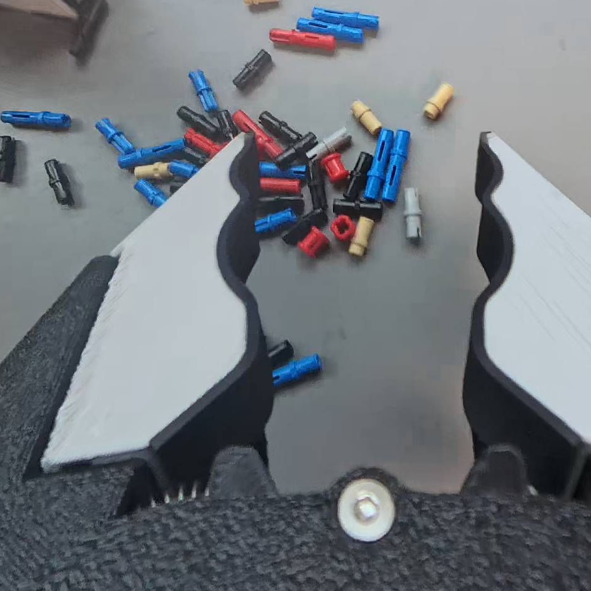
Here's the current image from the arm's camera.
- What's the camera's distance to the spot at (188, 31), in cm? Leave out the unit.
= 17.7
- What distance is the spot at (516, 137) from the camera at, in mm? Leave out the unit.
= 150
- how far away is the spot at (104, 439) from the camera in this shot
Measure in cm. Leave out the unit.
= 7.2
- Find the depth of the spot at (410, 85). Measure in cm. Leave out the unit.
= 15.8
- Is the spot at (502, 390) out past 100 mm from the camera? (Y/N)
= N.
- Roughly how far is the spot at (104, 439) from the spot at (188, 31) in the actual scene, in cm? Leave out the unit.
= 15.7
